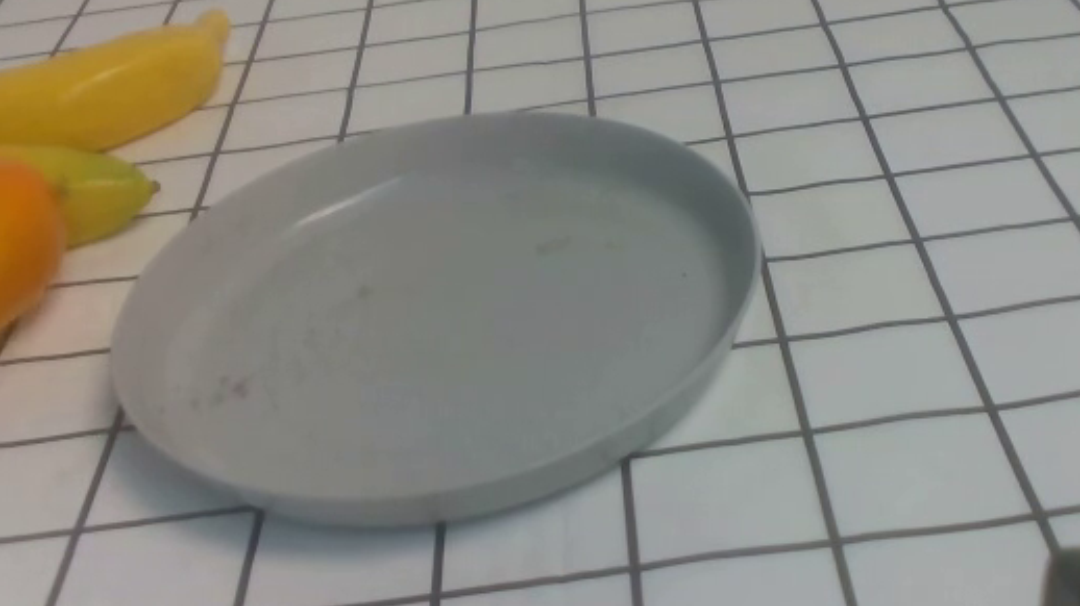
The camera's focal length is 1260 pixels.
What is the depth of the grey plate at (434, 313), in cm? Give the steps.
Physical size ~ 18.7 cm
Edge pixels: (118, 392), (759, 250)
Size in the image = sqrt((759 - 118)**2 + (392 - 250)**2) = 657 px
Depth = focal length * physical size / size in the image = 1260 * 18.7 / 657 = 35.9 cm
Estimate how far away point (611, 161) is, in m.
0.44
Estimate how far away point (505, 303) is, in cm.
39.2
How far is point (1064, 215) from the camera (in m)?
0.40
